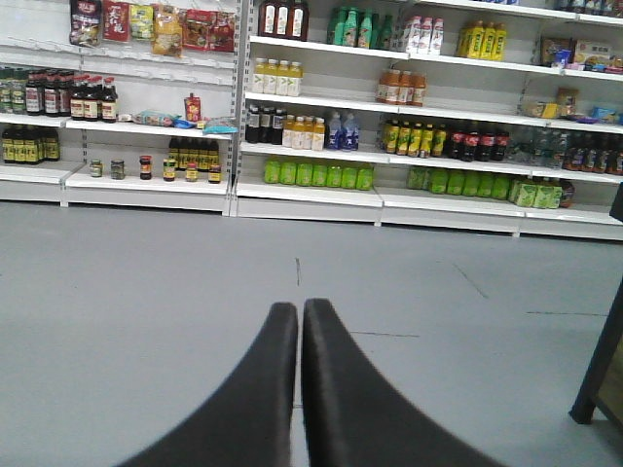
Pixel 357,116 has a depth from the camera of 3.05 m.
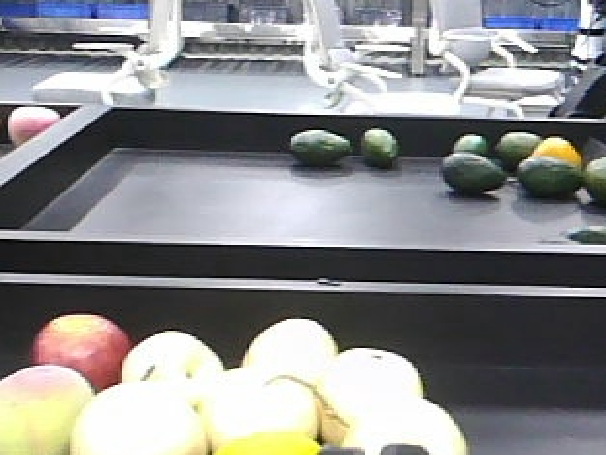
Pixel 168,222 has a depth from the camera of 1.24 m.
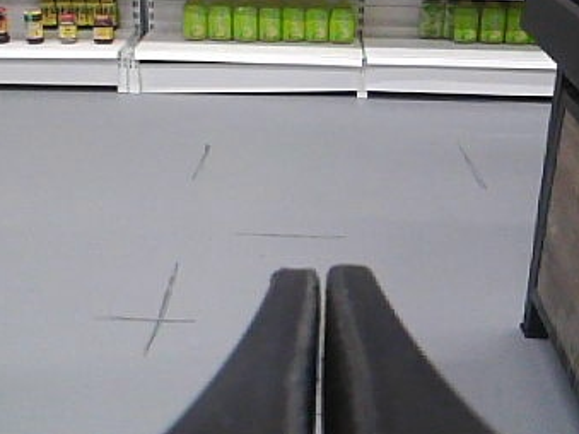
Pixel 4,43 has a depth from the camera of 3.24 m.
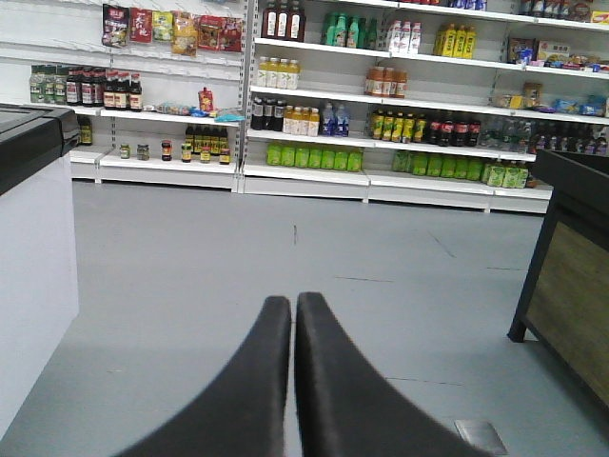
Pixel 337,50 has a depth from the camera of 2.98 m.
